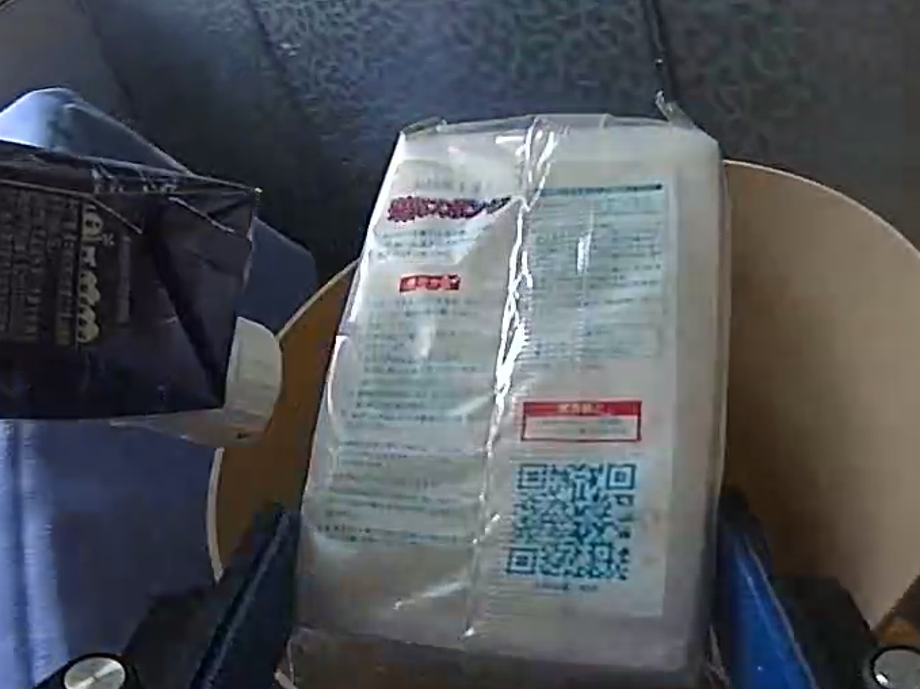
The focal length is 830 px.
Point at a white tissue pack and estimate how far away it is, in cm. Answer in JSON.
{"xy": [516, 458], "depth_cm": 11.2}
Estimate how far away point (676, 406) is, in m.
0.111
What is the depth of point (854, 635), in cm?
8.2
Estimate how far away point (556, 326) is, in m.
0.121
